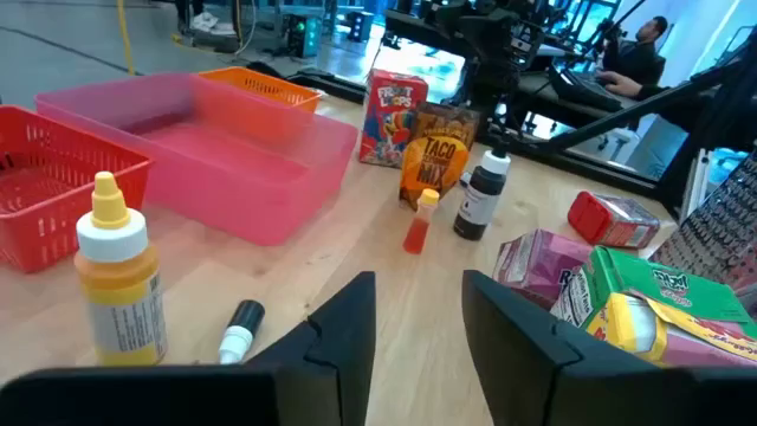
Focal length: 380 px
Input: How far sideways must you move the gripper to be aligned with the yellow-capped bottle seen at [116, 256]?
a: left 5.2 in b: right 5.2 in
Output: a: left 5.2 in
Input: How far sideways must you move the gripper to be aligned with the red basket seen at [53, 155]?
a: left 11.7 in b: right 11.7 in
Output: a: left 11.7 in
Input: How far sideways must you move the gripper to be aligned with the taco mix packet seen at [445, 128]?
a: right 2.3 in b: left 2.3 in
Output: a: right 2.3 in
Input: How far sideways must you move the gripper to be aligned with the dark bottle seen at [487, 179]?
a: right 3.8 in b: left 3.8 in
Output: a: right 3.8 in
Input: Given the gripper's current pointing direction, how far ahead of the fingertips is the taco mix packet seen at [445, 128]?
a: 12.9 in b: 27.3 in c: 58.0 in
Output: a: 12.9 in
